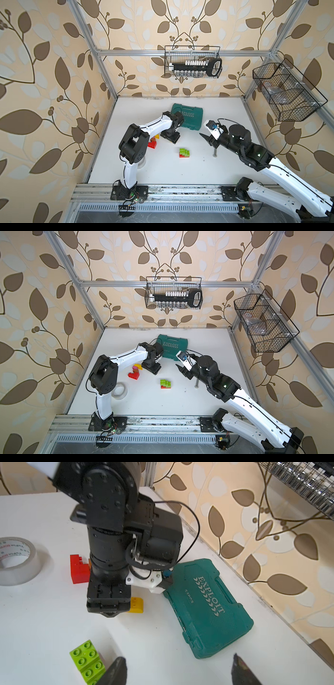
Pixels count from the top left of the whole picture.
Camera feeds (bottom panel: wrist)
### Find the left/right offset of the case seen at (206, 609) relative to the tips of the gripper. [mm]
68mm to the right

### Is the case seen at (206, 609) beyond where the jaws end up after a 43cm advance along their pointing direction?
no

